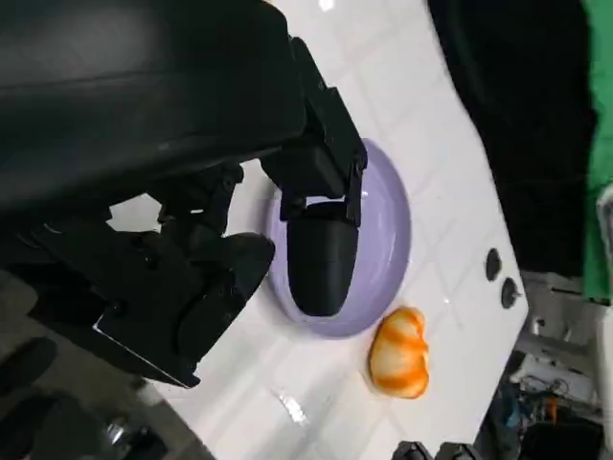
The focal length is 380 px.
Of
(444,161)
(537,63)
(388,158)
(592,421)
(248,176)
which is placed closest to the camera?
(248,176)

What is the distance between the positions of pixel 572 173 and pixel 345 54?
0.633 m

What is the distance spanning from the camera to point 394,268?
417 mm

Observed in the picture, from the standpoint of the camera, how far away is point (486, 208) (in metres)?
0.595

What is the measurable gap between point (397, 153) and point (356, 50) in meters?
0.123

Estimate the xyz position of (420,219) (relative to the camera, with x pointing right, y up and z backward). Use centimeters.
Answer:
(13.6, 1.5, -47.5)

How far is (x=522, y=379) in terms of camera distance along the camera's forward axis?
1343mm

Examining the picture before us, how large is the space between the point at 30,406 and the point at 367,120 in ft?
2.693

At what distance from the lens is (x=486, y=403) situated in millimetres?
600

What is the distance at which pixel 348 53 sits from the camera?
38.2cm

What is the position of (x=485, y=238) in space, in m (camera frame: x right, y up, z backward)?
(0.274, -0.011, -0.595)

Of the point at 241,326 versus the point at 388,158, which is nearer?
the point at 241,326

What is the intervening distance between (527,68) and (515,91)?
0.147ft

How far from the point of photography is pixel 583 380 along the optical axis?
1339 mm

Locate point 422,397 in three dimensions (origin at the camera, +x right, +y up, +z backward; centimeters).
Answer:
(14.5, -21.7, -49.0)

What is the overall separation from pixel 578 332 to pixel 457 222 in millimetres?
1555

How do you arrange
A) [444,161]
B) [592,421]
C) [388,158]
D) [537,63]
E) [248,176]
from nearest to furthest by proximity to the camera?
1. [248,176]
2. [388,158]
3. [444,161]
4. [537,63]
5. [592,421]

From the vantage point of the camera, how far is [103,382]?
0.805 metres

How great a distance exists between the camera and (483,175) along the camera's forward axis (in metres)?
0.588

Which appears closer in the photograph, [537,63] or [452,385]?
[452,385]

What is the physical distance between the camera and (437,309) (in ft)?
1.662

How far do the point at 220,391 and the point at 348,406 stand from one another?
15.9 centimetres

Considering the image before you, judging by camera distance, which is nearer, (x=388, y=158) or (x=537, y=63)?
(x=388, y=158)
